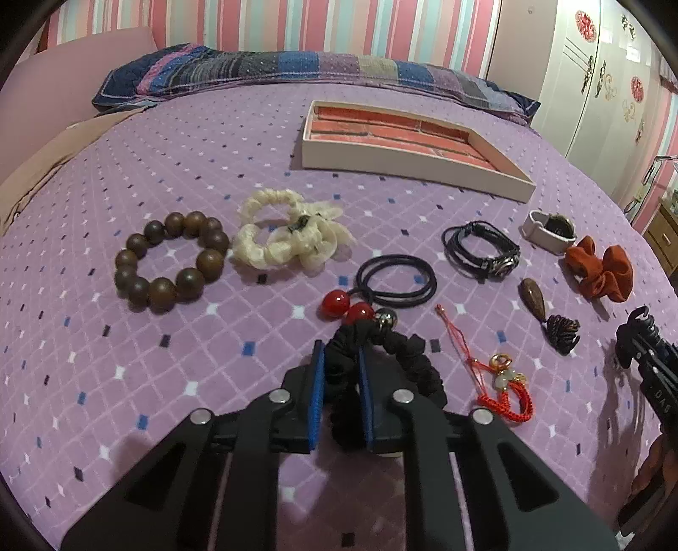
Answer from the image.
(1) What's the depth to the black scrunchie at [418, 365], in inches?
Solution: 5
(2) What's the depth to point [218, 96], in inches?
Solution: 25
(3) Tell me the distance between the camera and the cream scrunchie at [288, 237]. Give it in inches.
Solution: 6
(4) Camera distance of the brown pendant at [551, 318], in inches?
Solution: 6
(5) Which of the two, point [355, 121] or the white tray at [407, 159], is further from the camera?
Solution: point [355, 121]
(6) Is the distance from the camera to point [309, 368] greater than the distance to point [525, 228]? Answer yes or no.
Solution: no
